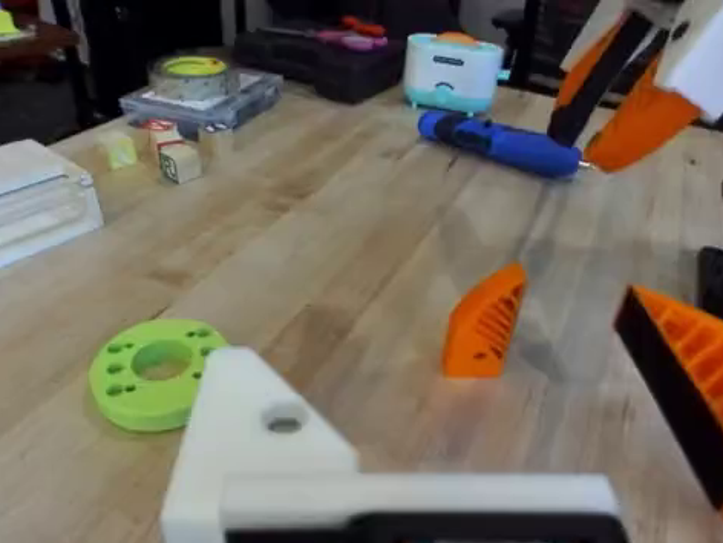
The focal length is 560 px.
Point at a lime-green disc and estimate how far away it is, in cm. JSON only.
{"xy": [150, 361], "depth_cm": 37.9}
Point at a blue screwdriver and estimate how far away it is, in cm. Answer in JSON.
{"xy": [521, 148], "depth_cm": 65.5}
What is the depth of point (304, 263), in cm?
49.3
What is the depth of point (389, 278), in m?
0.48
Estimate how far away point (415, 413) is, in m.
0.37
